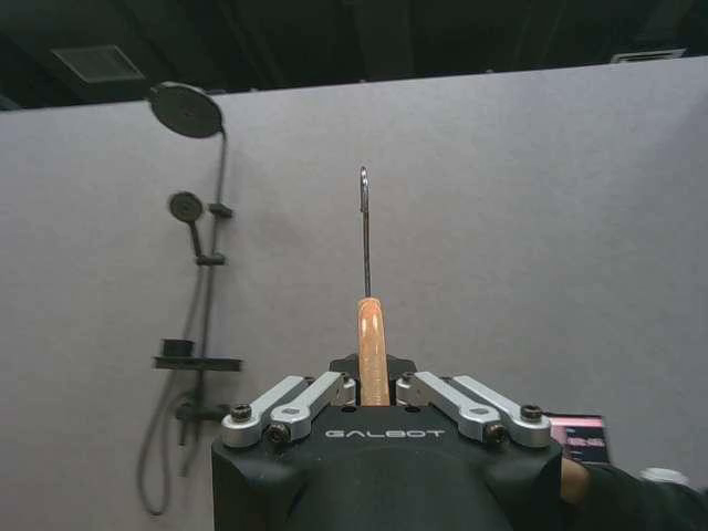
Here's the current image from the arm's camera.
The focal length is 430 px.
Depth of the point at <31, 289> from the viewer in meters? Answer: roughly 1.70 m
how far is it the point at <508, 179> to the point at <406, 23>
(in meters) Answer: roughly 2.32 m
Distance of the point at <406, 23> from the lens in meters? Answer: roughly 3.23 m
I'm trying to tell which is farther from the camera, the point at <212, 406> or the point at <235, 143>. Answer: the point at <235, 143>
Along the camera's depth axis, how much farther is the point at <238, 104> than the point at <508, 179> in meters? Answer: roughly 0.25 m
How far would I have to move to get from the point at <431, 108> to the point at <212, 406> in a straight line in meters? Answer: roughly 1.32 m
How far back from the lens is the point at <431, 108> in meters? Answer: roughly 1.60 m
